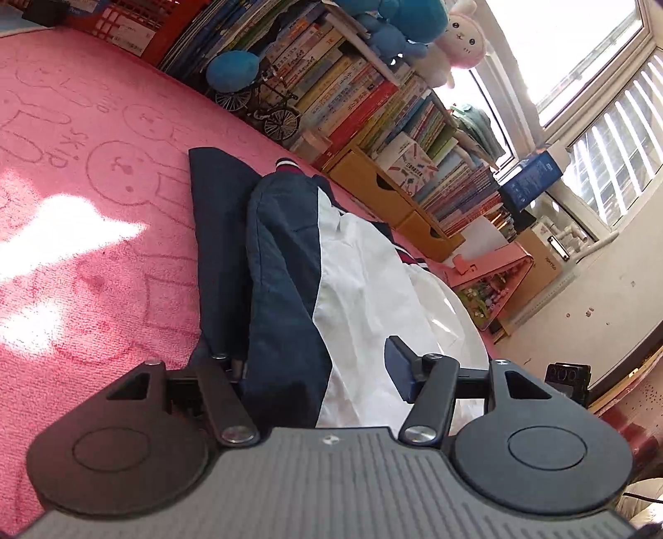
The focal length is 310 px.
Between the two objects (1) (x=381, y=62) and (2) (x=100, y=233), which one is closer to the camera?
(2) (x=100, y=233)

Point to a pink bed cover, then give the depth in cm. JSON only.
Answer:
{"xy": [103, 207], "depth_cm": 13.8}

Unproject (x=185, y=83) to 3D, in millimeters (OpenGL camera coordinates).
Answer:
(-215, 276, -365)

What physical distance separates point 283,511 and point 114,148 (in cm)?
23.8

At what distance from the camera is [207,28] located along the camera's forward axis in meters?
0.316

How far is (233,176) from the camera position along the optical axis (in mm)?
241

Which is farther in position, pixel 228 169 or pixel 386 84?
pixel 386 84

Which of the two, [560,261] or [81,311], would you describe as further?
[560,261]

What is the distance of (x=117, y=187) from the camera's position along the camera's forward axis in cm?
15.5

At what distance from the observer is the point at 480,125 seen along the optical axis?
0.686m

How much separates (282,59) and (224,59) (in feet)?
0.374

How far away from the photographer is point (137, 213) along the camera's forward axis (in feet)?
0.517

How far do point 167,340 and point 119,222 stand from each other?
75 mm

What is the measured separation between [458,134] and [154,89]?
0.669 metres

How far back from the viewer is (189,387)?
0.084 m

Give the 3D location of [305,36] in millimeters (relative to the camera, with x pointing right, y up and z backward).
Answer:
(-40, 379, -401)

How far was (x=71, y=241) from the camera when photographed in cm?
10.9

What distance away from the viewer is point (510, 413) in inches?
2.31

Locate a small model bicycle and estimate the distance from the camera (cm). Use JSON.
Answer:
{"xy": [269, 108], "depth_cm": 47.0}
